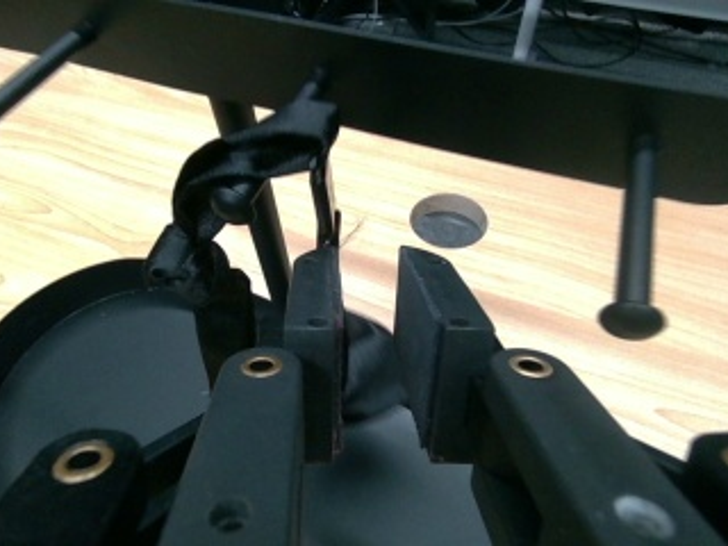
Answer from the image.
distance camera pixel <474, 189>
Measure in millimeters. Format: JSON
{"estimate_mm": 346}
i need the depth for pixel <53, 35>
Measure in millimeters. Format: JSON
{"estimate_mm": 128}
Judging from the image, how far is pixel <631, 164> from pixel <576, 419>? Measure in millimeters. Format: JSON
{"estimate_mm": 52}
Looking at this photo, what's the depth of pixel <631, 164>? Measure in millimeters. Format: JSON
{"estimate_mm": 92}
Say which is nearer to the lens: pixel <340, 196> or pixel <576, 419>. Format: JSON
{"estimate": "pixel <576, 419>"}
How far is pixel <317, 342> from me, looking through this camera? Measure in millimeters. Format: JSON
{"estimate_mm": 76}
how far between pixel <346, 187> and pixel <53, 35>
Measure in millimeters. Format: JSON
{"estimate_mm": 235}
